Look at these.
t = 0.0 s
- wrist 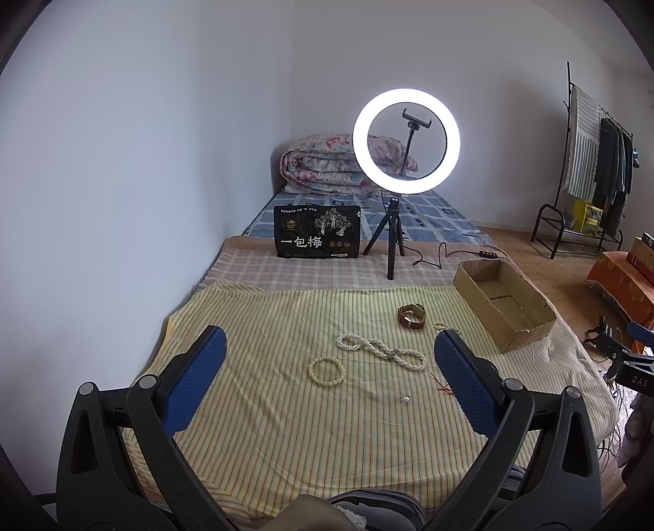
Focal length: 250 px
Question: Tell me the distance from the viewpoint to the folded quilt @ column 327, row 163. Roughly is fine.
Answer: About 125 cm

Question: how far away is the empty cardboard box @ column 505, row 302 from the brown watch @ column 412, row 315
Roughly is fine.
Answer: About 27 cm

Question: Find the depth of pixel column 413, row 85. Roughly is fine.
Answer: About 140 cm

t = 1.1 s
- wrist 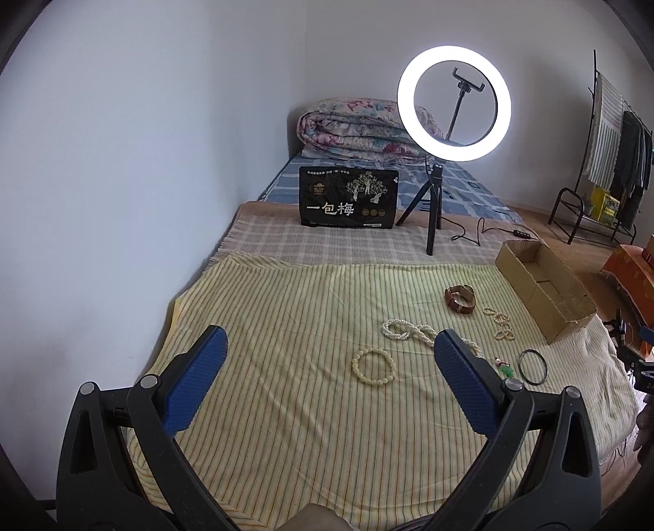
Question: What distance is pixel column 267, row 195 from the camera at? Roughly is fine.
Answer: About 81 cm

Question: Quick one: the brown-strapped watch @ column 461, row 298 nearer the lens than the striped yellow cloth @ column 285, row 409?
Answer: No

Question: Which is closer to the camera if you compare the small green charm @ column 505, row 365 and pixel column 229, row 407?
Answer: Pixel column 229, row 407

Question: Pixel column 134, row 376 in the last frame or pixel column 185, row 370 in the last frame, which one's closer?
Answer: Pixel column 185, row 370 in the last frame

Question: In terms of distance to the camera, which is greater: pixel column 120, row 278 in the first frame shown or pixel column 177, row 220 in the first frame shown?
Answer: Pixel column 177, row 220 in the first frame shown

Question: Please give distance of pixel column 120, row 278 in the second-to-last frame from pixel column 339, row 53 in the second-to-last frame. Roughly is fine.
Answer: About 181 cm

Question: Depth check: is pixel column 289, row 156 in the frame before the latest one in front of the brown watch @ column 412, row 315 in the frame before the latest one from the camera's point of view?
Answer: No

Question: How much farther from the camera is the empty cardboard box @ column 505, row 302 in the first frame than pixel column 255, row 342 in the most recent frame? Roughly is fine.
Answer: 17 cm

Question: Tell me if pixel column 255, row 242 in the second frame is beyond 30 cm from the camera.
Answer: Yes

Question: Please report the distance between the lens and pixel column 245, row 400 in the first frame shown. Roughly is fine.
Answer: About 32 cm

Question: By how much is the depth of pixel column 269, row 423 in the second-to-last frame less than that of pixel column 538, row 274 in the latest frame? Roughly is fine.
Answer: 17 cm

